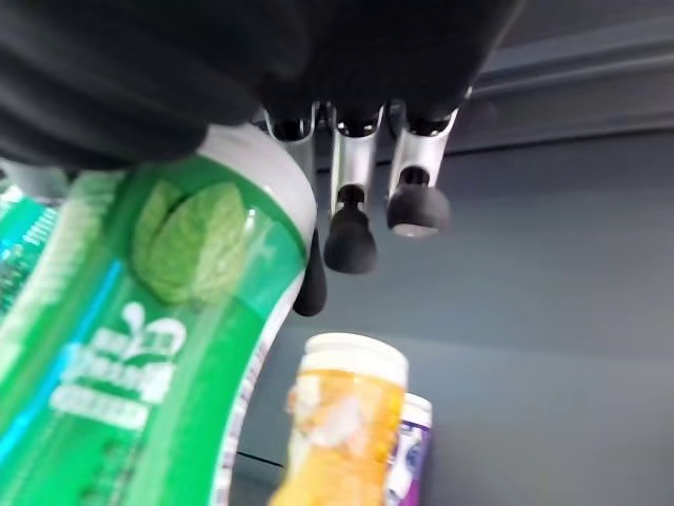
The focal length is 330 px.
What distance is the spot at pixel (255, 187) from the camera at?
about 7.4 cm
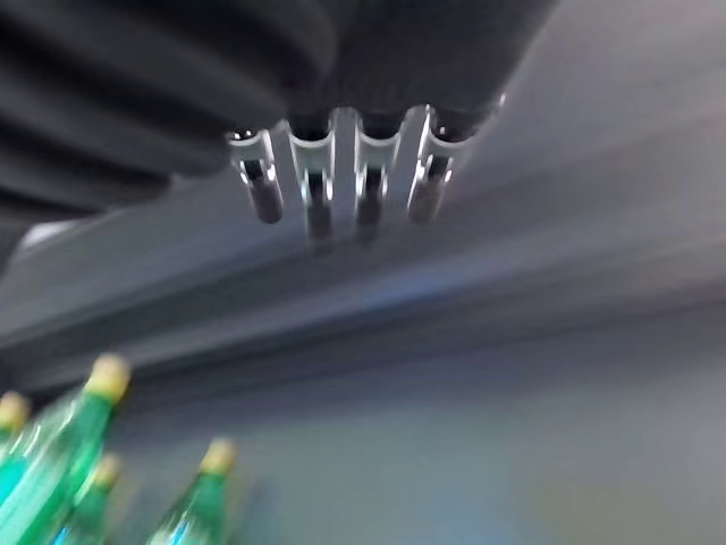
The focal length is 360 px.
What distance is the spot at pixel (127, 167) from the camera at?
about 7.1 cm
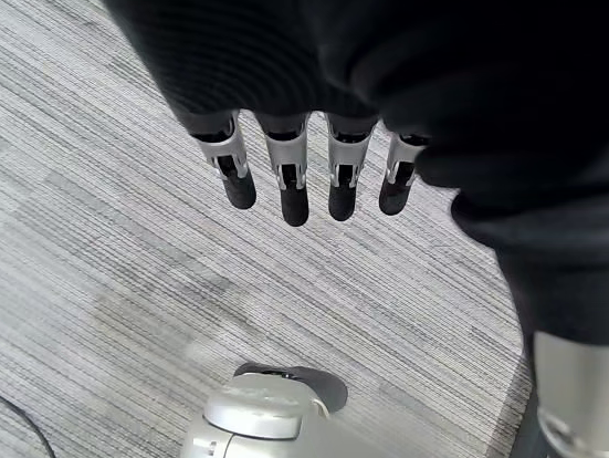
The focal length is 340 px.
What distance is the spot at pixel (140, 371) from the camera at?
about 50.9 cm
